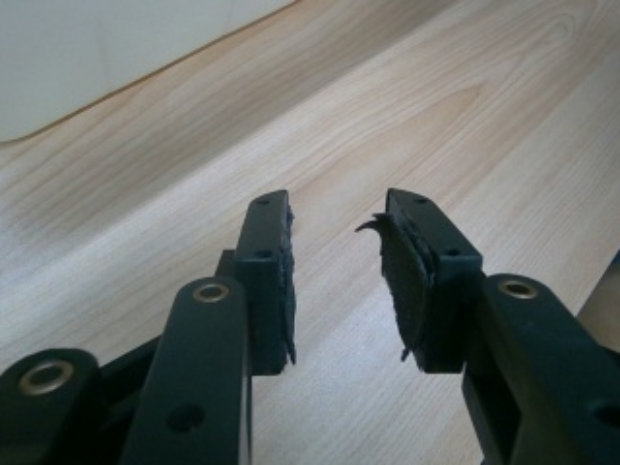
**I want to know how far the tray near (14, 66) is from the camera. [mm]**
Roughly 121 mm.

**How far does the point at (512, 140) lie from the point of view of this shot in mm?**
Roughly 236 mm.

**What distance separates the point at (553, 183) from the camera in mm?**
Roughly 236 mm.

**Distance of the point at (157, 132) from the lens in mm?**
Roughly 170 mm.

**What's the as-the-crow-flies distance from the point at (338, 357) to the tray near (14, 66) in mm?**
Roughly 146 mm.

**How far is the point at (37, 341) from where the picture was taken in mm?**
Roughly 136 mm.

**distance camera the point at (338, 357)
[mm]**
Roughly 167 mm.

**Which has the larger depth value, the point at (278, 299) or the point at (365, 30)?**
The point at (365, 30).

